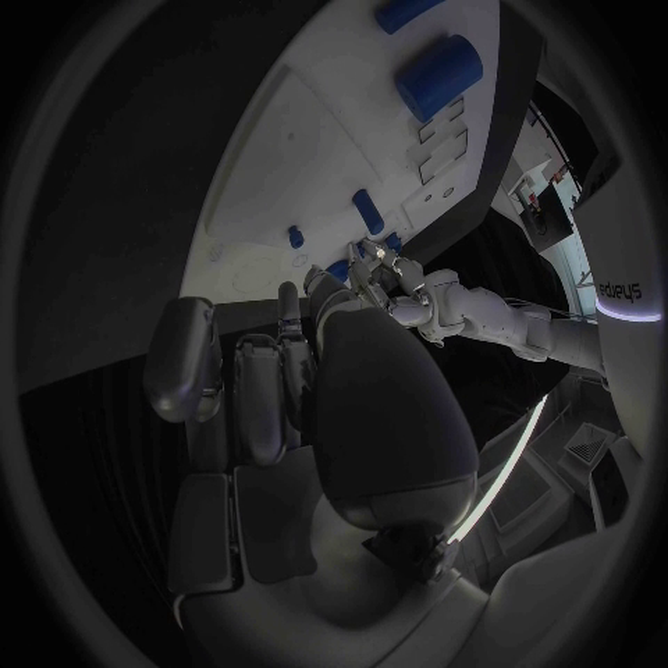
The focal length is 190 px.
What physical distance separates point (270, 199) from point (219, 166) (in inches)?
1.70

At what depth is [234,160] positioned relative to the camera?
88 mm

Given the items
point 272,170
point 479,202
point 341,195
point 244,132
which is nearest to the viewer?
point 244,132

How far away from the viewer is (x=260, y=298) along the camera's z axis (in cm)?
27.8

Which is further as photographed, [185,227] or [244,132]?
[185,227]

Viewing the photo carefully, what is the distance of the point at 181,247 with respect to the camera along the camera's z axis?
128 millimetres

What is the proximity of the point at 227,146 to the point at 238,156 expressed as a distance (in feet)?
0.066

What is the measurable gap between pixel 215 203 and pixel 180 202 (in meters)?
0.031

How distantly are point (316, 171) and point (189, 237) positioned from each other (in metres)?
0.115

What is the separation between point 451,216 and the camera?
14.65 inches

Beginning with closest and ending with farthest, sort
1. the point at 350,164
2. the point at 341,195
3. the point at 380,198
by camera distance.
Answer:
the point at 350,164
the point at 341,195
the point at 380,198

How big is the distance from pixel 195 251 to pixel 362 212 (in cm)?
15.8

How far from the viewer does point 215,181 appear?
10.0cm

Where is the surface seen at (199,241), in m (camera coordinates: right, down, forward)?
(-0.112, -0.063, 0.131)

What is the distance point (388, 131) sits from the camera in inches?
4.90

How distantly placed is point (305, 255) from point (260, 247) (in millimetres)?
72

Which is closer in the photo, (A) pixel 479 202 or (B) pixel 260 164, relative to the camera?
(B) pixel 260 164

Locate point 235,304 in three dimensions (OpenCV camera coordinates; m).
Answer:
(-0.137, -0.035, 0.253)

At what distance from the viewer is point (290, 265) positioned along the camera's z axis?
0.797ft

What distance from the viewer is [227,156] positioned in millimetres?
90

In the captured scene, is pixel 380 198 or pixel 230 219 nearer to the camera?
pixel 230 219

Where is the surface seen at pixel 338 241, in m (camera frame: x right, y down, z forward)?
(0.012, -0.100, 0.244)

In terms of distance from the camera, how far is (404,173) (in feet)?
0.598
